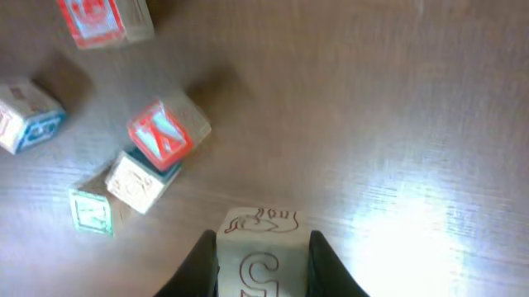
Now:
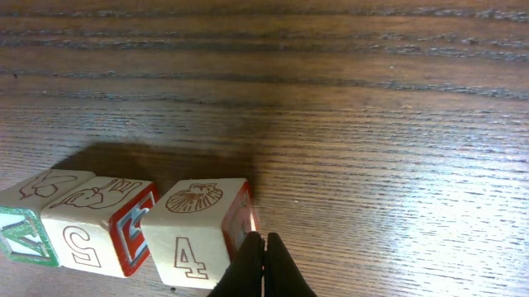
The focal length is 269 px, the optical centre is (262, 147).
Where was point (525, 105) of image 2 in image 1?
[473, 280]
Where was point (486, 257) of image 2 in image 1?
out of view
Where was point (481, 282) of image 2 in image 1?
out of view
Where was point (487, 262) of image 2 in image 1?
out of view
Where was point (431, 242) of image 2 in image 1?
out of view
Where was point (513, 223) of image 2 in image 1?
out of view
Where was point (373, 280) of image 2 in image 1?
out of view
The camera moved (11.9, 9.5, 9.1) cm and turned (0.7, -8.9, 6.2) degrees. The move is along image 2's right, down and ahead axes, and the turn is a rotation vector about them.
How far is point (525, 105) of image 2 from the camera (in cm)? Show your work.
Same point in image 1: (473, 280)
Lens distortion: small
Without the rotation = (473, 280) rotated by (-0.7, 8.9, -6.2) degrees = (569, 276)
Parallax in y = 276 - 105 = 171 px
Pixels from centre = 276 - 147 = 129 px
Depth = (focal length * move down - pixels from centre * move ahead) / parallax = (269 * 9.5 - 129 * 9.1) / 171 = (2555.5 - 1173.9) / 171 = 1381.6 / 171 = 8.1 cm
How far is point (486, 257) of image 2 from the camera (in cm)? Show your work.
Same point in image 1: out of view, so can't triangulate
Depth ~ 9.9 cm
